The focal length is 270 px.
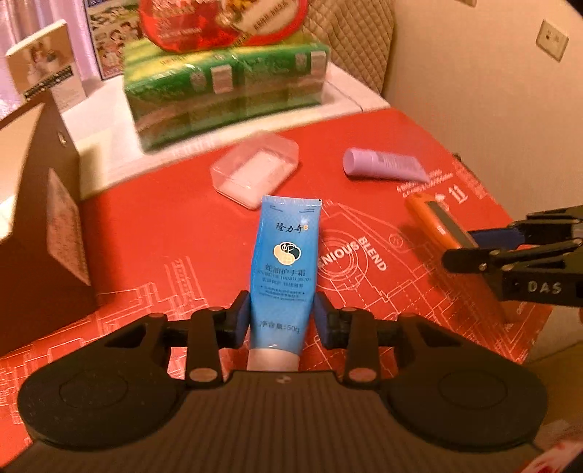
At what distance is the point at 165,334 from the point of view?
86 mm

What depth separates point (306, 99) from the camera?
13.99 inches

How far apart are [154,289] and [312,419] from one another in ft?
0.650

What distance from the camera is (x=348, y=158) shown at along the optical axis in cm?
28.2

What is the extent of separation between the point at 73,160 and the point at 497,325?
1.686 ft

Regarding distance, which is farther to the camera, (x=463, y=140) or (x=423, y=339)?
(x=463, y=140)

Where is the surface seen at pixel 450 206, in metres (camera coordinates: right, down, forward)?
(0.198, -0.029, 0.281)

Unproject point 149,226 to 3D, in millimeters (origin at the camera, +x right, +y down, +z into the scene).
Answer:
(-131, -4, 244)

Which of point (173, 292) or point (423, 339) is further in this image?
point (173, 292)

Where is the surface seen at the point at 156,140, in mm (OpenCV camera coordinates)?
(-154, -110, 293)

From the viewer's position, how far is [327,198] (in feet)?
0.901

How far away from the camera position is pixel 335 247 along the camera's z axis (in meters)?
0.241

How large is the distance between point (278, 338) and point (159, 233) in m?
0.163

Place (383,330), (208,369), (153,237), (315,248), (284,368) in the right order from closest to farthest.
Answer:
1. (208,369)
2. (383,330)
3. (284,368)
4. (315,248)
5. (153,237)

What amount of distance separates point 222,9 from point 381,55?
0.717 m

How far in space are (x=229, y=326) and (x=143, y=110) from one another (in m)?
0.264

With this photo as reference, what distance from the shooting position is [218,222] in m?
0.251

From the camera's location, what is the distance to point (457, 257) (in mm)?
171

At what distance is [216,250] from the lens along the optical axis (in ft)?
0.766

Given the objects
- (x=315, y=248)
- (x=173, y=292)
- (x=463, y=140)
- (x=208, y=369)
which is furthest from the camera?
(x=463, y=140)

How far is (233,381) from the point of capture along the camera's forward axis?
58 mm

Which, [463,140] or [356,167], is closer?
[356,167]

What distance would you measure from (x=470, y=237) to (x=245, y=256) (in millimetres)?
191
